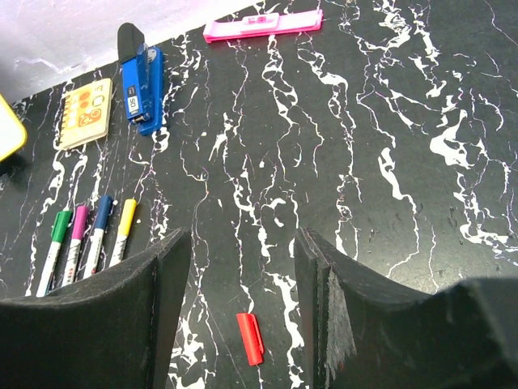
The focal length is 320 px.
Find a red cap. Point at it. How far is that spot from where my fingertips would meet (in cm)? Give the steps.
Where the fingertips would meet: at (242, 233), depth ≈ 14.9 cm
Red cap: at (251, 338), depth ≈ 26.2 cm
Ahead = object depth − fingertip depth = 26.2 − 14.9 = 11.3 cm
Right of the fingertips ≈ 0.1 cm
Down from the fingertips ≈ 9.9 cm
Straight-line distance = √(ahead² + right² + down²) = √(11.3² + 0.1² + 9.9²) = 15.0 cm
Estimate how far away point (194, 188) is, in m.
0.352
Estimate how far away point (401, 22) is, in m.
0.344
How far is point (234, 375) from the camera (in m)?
0.265
